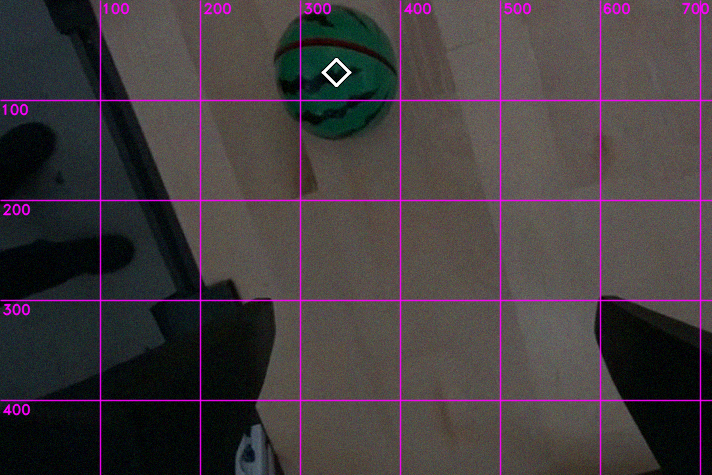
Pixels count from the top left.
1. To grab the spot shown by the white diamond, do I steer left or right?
left
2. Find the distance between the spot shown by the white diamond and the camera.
approx. 193 mm
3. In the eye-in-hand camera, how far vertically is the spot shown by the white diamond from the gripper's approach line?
up by 57 mm
